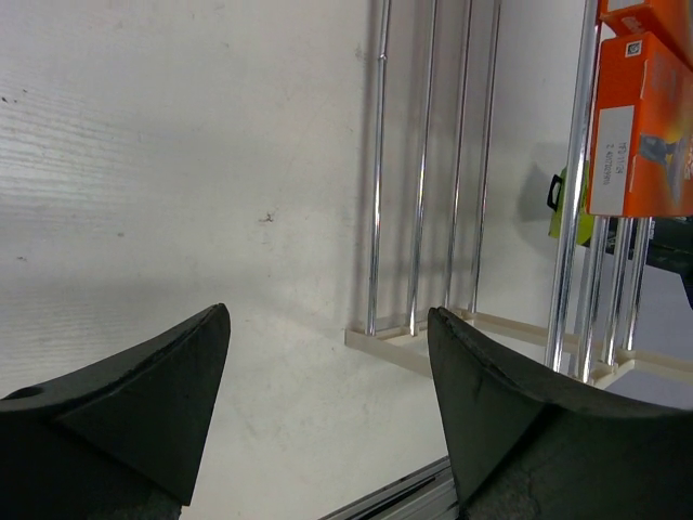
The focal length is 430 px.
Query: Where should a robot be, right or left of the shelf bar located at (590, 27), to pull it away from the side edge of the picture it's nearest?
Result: left
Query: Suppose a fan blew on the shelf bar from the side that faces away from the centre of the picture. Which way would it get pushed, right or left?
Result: left
